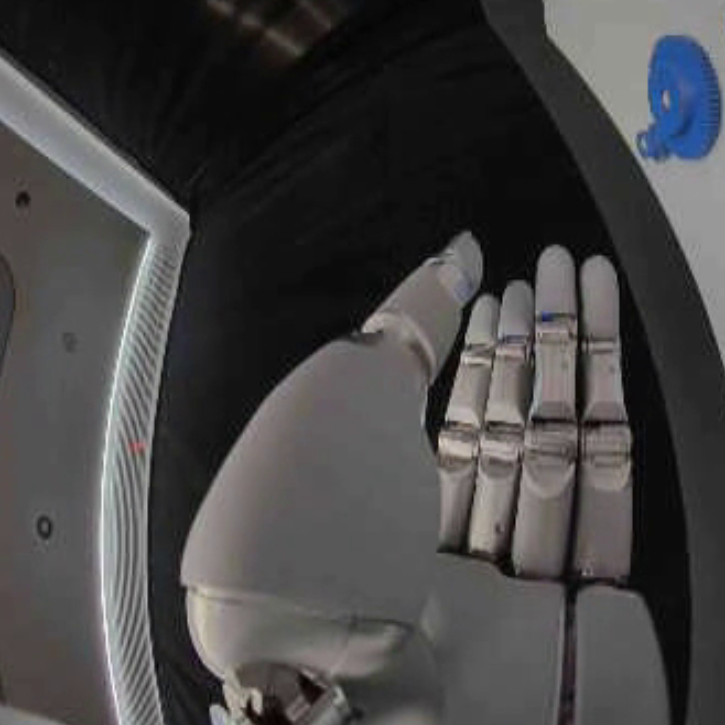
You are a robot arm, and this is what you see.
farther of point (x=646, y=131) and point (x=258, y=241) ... point (x=258, y=241)
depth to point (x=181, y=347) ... 1346 mm
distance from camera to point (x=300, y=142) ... 1130 mm
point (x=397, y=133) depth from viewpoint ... 882 mm
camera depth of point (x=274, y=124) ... 1170 mm
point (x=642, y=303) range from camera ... 228 mm
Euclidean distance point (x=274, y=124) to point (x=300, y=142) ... 183 mm
